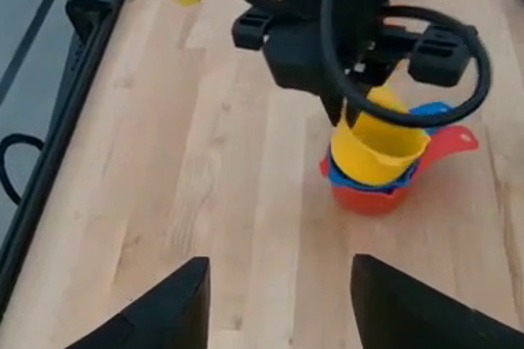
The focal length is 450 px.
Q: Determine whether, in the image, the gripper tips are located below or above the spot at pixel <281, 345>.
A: above
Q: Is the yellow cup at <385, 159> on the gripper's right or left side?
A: right
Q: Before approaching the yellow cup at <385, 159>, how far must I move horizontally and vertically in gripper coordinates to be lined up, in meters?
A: right by 0.104 meters / down by 0.038 meters
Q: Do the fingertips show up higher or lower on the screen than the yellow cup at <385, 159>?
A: lower
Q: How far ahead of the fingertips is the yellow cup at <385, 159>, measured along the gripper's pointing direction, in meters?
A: approximately 0.260 meters
